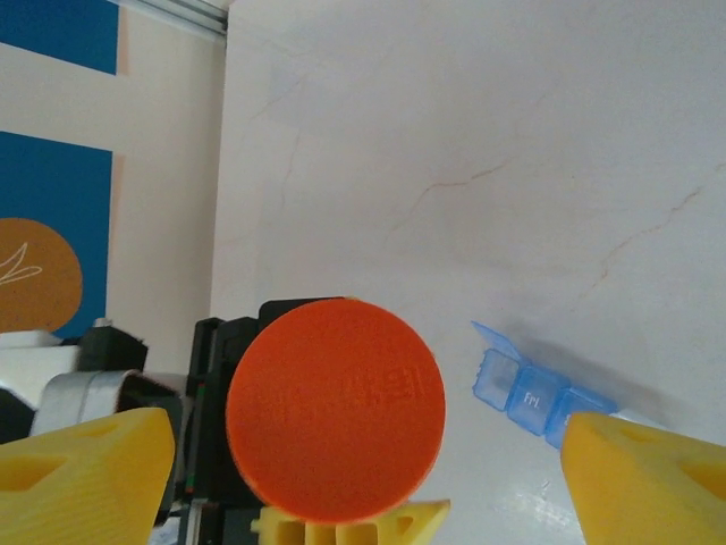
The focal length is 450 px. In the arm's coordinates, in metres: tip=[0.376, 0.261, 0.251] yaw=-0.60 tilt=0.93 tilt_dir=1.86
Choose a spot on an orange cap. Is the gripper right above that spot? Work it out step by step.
Orange cap: pixel (336, 408)
Spot straight below the gripper: (367, 432)
Offset right in the picture ≈ -0.006 m
Offset up in the picture ≈ 0.005 m
Picture right, in the arm's axes = (cos(yaw), sin(yaw)) = (cos(-0.60), sin(-0.60)) = (0.825, -0.565)
Picture up, in the arm's axes = (-sin(yaw), cos(yaw)) = (0.565, 0.825)
Move = offset right × picture right + offset up × picture up = -0.006 × (0.825, -0.565) + 0.005 × (0.565, 0.825) = (-0.002, 0.008) m
Goal = tip + move = (0.376, 0.261) + (-0.002, 0.008) = (0.374, 0.269) m
Distance to move = √((-0.002)² + 0.008²) = 0.008 m
Lined up (within 0.02 m)? 0.008 < 0.02, so yes
